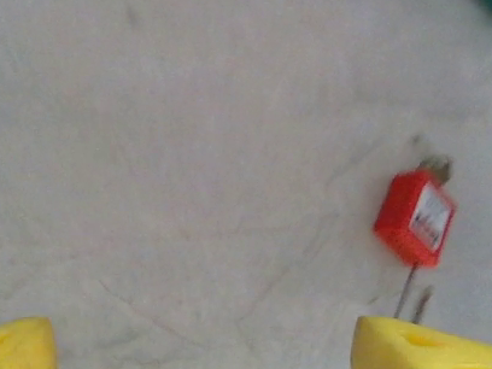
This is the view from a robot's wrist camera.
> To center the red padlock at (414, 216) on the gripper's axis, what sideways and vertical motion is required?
Go 122 millimetres to the right and 72 millimetres down.
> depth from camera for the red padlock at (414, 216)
The depth is 269 millimetres.
